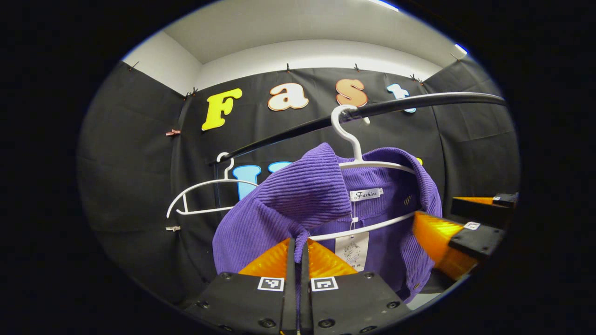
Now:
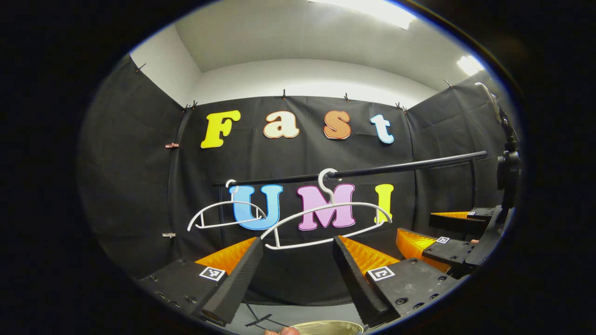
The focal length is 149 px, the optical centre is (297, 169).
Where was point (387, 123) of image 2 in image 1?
[405, 92]
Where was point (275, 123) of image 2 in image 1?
[281, 95]
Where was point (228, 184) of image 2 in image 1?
[220, 158]
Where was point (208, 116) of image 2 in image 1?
[209, 98]
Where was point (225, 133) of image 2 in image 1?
[226, 111]
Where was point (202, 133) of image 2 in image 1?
[202, 116]
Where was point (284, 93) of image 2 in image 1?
[288, 67]
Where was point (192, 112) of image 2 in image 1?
[193, 98]
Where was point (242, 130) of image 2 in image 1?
[244, 106]
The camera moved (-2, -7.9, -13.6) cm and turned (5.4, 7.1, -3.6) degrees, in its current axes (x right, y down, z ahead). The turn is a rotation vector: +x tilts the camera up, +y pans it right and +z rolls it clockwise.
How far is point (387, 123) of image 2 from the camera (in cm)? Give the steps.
Same point in image 1: (405, 92)
Lens distortion: too large to triangulate
Estimated depth ≈ 96.5 cm
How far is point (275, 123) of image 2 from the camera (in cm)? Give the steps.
Same point in image 1: (281, 95)
Lens distortion: too large to triangulate
Estimated depth ≈ 94.9 cm
